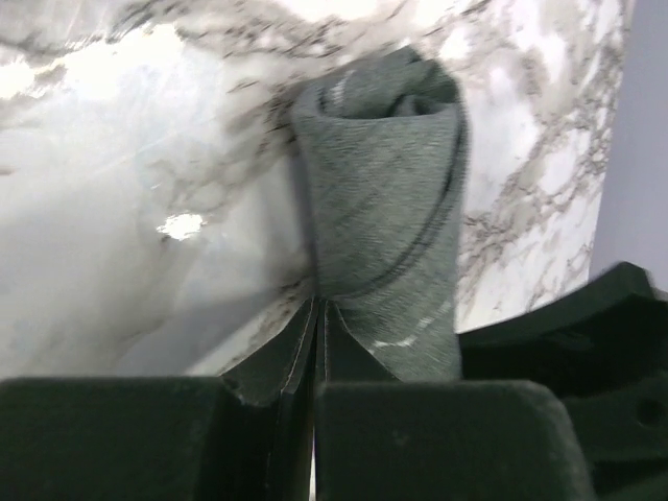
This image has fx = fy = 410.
### Now determine: the spot at pixel column 136, row 205 or the spot at pixel column 225, row 333, which is farther from the camera? Answer in a sentence.
For the spot at pixel column 136, row 205 versus the spot at pixel column 225, row 333, the deeper object is the spot at pixel column 225, row 333.

### Now determine: the spot at pixel column 7, row 276 or the spot at pixel column 328, row 227, which is farther from the camera? Answer in a sentence.
For the spot at pixel column 7, row 276 versus the spot at pixel column 328, row 227, the deeper object is the spot at pixel column 328, row 227.

### Now determine: the spot at pixel column 556, row 213 or the spot at pixel column 305, row 29, which is farther from the camera? Answer in a sentence.
For the spot at pixel column 556, row 213 versus the spot at pixel column 305, row 29, the deeper object is the spot at pixel column 556, row 213.

### I need the actual distance from the spot at pixel column 305, row 29 to the spot at pixel column 284, row 333, not the on-screen one. Answer in a sentence.
The distance separating the spot at pixel column 305, row 29 and the spot at pixel column 284, row 333 is roughly 3.9 inches.

### What depth does the camera see the spot at pixel column 284, row 333 at? Answer in a sentence.
The camera sees the spot at pixel column 284, row 333 at a depth of 4.2 inches.

